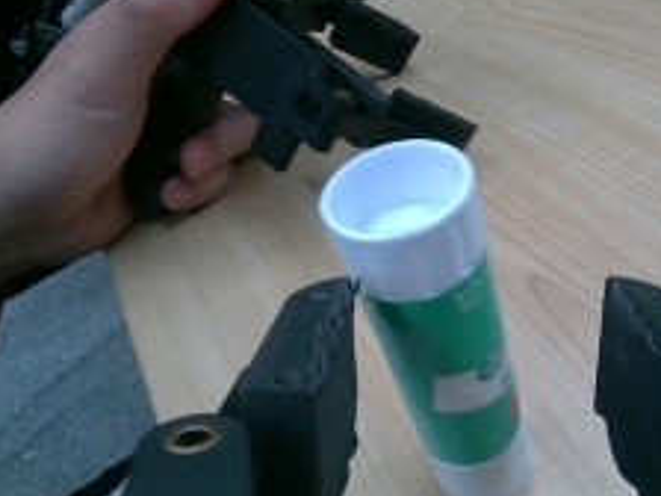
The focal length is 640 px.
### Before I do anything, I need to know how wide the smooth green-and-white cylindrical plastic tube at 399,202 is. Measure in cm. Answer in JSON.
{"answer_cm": 2.3}

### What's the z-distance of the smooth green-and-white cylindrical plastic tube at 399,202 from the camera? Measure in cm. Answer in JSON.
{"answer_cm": 11.1}

